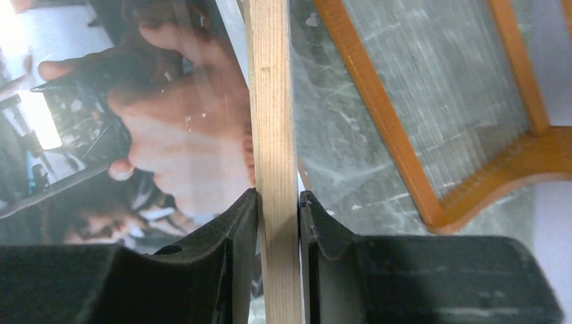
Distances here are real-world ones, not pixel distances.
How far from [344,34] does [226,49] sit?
0.328 feet

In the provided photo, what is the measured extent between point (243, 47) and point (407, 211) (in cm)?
23.2

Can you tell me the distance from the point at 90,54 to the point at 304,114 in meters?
0.172

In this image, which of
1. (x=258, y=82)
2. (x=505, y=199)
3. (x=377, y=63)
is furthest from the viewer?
(x=505, y=199)

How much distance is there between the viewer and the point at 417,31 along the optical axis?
28.9 cm

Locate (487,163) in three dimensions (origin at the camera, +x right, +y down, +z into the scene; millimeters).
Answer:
(224, 3, 332)

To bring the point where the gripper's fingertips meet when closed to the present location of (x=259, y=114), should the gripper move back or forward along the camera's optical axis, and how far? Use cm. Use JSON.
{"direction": "back", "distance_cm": 2.5}

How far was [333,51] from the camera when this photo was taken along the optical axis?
268 mm

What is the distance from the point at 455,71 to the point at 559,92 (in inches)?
5.32

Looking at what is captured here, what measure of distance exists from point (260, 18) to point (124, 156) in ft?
0.546

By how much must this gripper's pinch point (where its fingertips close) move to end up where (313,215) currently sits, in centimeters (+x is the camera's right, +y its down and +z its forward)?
(1.4, 0.1, -4.4)

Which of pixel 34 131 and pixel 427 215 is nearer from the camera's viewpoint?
pixel 34 131

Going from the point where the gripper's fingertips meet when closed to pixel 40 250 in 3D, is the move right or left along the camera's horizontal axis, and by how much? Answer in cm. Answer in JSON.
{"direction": "left", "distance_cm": 2.3}

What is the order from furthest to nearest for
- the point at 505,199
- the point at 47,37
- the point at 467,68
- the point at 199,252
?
the point at 505,199 > the point at 467,68 > the point at 47,37 > the point at 199,252

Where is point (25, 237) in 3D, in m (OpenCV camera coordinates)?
(-0.195, 0.057, 0.212)

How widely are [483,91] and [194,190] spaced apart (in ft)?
1.050

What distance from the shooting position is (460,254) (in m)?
0.033

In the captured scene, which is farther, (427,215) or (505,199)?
(505,199)

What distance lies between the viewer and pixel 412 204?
0.313 metres

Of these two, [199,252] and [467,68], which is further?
[467,68]

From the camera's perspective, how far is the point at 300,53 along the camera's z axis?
0.851ft

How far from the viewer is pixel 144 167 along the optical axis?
0.230m

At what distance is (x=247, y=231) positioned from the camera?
0.107m

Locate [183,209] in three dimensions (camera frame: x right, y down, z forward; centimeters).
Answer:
(-8.9, 4.1, 24.2)

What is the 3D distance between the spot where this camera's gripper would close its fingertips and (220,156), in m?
0.112

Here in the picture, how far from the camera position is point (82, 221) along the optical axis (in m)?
0.222

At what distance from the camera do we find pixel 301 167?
0.271 metres
